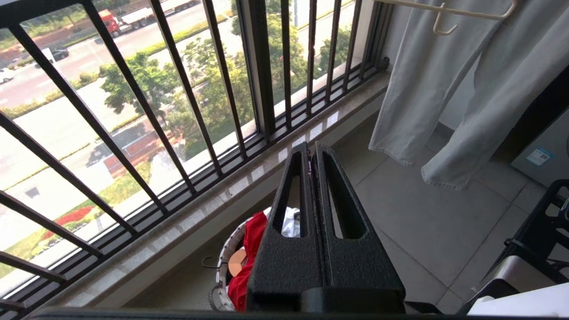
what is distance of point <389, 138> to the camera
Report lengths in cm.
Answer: Approx. 111.8 cm
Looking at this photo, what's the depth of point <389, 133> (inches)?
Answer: Approx. 43.5 in
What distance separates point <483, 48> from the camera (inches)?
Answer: Approx. 28.9 in
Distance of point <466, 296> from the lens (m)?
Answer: Approx. 1.268 m
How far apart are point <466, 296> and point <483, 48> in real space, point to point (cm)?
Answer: Approx. 107.3 cm
